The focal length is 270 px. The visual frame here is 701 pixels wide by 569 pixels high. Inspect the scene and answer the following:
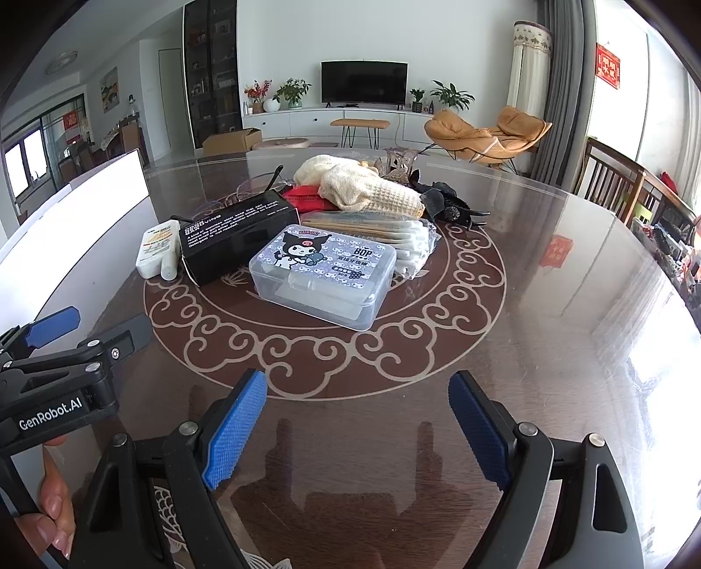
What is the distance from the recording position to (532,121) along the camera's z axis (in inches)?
50.76

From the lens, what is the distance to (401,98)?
2.162 meters

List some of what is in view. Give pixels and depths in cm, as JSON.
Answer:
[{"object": "dark hair clip", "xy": [451, 208], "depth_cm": 26.8}]

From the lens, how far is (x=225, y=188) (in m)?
0.361

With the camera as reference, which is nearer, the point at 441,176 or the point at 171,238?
the point at 171,238

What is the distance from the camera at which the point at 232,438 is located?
0.240 feet

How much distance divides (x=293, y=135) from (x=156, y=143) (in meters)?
2.733

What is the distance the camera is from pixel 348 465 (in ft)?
0.377

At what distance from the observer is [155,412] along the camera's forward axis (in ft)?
0.404

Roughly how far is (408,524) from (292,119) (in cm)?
314.2

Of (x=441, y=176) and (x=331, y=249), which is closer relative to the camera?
(x=331, y=249)

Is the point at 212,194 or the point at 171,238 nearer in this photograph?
the point at 171,238

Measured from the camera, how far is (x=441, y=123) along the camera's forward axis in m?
1.654

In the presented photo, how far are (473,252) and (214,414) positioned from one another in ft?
0.809

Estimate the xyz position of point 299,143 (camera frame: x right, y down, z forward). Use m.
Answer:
(-0.555, -1.562, 2.320)

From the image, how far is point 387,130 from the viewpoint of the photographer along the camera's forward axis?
90.57 inches

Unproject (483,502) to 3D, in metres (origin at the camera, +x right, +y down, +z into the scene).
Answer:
(0.064, 0.102, 0.096)

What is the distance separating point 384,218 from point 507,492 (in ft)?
0.685
